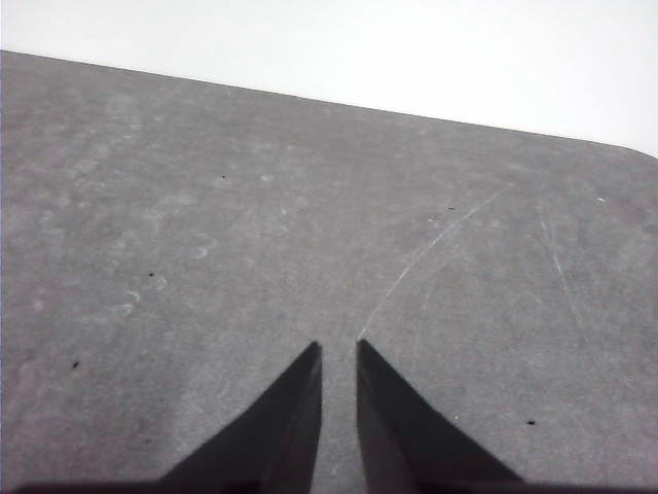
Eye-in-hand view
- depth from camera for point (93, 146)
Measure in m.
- 0.451 m
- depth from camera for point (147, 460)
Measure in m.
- 0.210 m
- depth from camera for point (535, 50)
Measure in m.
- 0.617 m
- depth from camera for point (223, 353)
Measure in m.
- 0.267 m
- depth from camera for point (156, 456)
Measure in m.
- 0.212 m
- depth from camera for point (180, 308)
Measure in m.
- 0.291 m
